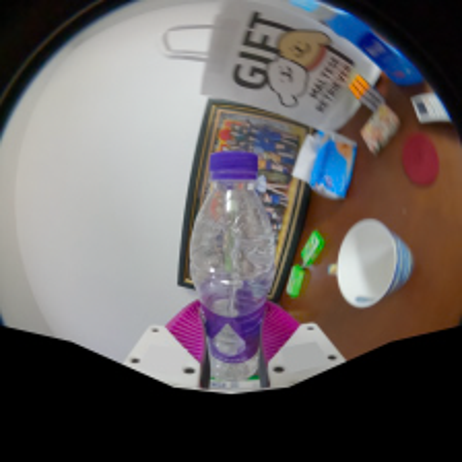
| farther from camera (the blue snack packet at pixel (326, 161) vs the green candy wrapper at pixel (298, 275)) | The green candy wrapper |
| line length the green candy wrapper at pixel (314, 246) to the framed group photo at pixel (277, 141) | 30.3 cm |
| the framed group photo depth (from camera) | 45.4 cm |
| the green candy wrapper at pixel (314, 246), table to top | 2.3 cm |
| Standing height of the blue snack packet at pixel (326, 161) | 10.9 cm |
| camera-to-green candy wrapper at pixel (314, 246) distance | 39.6 cm |
